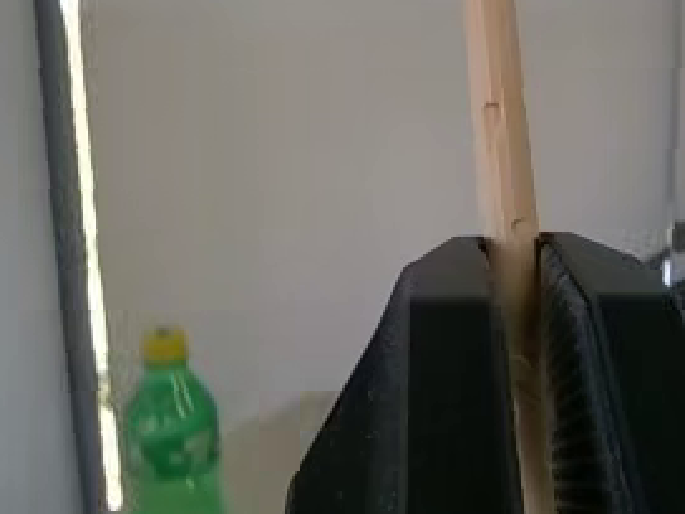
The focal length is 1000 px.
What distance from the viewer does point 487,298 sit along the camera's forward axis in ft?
0.255

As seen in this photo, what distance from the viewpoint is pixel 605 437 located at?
0.066 meters

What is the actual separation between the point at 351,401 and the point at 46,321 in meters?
0.943

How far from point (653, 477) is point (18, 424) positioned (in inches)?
38.21

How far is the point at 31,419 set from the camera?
0.982 meters

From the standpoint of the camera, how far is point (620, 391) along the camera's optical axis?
0.068 m

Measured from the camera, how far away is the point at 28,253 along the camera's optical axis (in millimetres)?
930

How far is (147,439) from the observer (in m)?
0.658

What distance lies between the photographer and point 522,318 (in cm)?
9.6

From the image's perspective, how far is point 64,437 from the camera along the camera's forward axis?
102.4 cm

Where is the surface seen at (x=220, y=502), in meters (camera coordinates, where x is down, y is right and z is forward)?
(0.167, -0.082, 0.697)

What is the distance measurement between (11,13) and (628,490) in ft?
2.838

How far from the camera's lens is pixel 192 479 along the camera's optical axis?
26.38 inches

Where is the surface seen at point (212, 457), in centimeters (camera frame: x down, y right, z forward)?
(13.4, -8.5, 68.3)

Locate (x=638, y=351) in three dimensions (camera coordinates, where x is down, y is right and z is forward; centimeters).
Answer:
(0.7, 2.2, 7.1)

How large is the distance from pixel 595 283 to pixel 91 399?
98.1cm

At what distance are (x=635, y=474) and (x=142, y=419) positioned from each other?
2.042 feet
